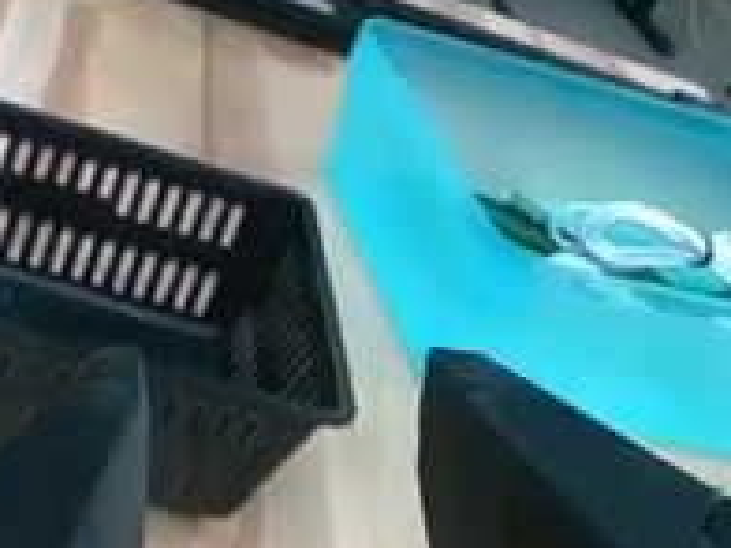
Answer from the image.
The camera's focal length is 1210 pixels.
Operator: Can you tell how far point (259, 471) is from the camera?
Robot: About 31.2 cm.
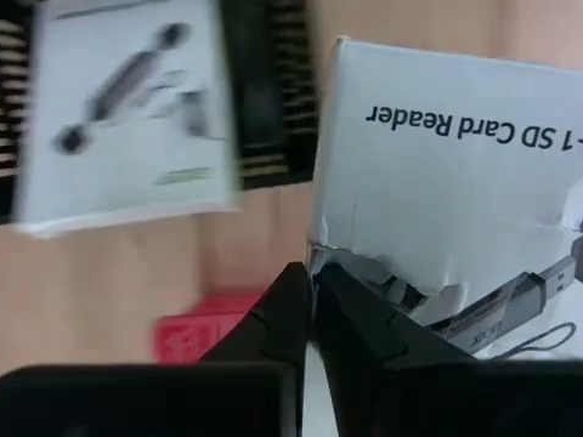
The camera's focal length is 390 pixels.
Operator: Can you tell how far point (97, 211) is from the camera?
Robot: About 15.1 cm.
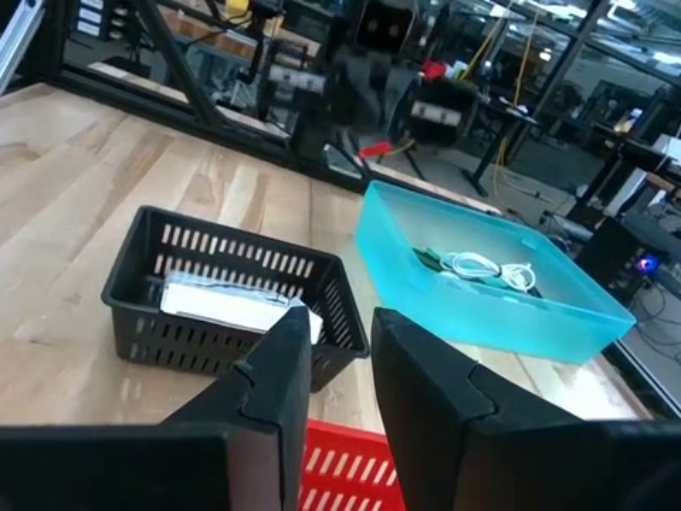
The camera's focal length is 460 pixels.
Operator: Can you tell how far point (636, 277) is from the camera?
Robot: About 326.0 cm.
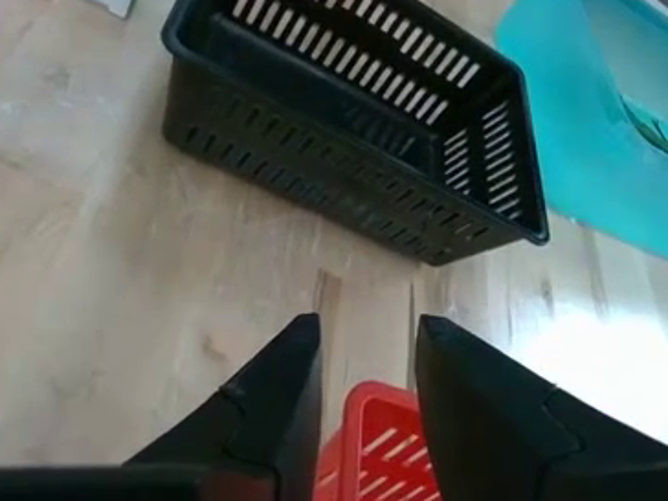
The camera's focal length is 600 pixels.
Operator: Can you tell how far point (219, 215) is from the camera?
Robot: About 22.1 cm.
